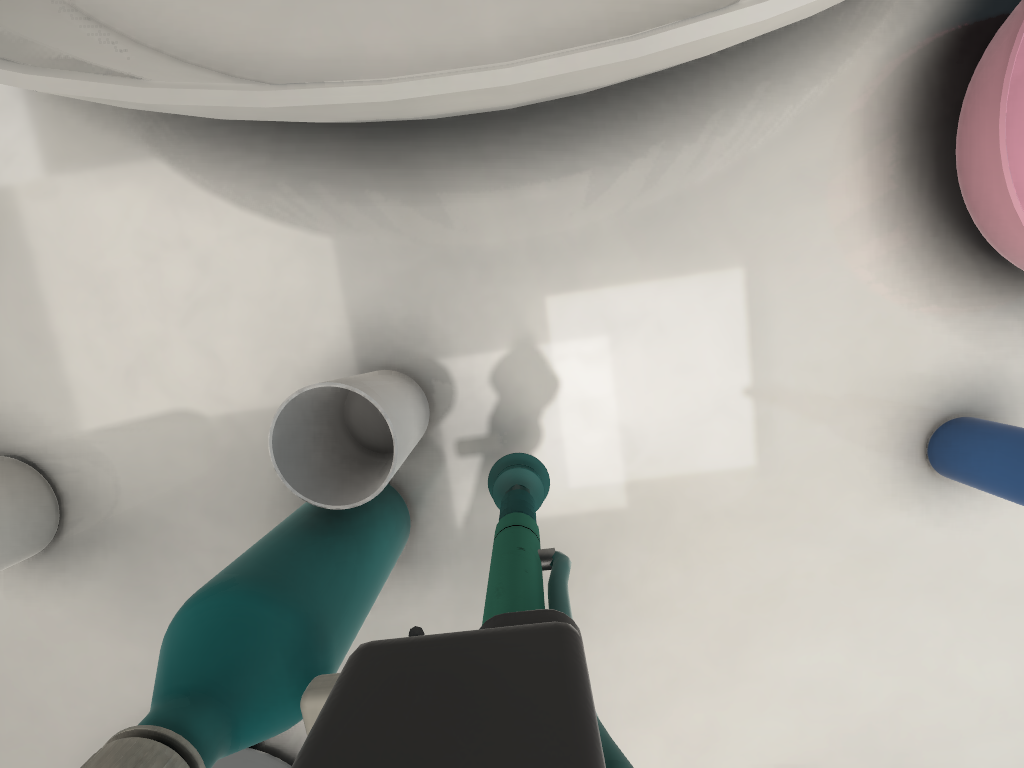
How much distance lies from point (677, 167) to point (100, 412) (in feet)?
1.298

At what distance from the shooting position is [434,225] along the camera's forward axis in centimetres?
25.7

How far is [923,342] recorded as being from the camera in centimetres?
25.7

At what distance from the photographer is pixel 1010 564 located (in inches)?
10.83

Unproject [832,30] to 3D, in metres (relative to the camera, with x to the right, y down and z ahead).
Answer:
(0.177, -0.195, 0.235)

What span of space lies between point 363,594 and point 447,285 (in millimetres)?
173

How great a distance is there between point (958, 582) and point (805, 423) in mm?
150

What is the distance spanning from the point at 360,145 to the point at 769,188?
24.0 centimetres

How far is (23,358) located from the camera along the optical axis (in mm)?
277

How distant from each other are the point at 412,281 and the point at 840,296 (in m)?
0.258

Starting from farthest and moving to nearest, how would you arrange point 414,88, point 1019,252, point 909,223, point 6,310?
point 6,310, point 909,223, point 1019,252, point 414,88

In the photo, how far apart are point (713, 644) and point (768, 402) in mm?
169

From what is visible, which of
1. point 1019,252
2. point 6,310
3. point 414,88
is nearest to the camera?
point 414,88

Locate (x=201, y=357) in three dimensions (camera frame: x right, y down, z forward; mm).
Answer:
(-199, -17, 273)

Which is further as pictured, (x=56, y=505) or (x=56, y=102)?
(x=56, y=505)

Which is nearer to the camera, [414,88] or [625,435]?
[414,88]

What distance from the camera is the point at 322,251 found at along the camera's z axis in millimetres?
261

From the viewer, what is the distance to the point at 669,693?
0.972 feet

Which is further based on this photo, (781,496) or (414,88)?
(781,496)

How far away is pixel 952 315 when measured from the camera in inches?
10.02

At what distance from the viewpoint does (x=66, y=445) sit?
0.285 meters

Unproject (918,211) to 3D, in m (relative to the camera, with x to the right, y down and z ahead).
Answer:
(0.235, -0.100, 0.247)

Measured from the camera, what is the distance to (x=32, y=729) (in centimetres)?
31.8
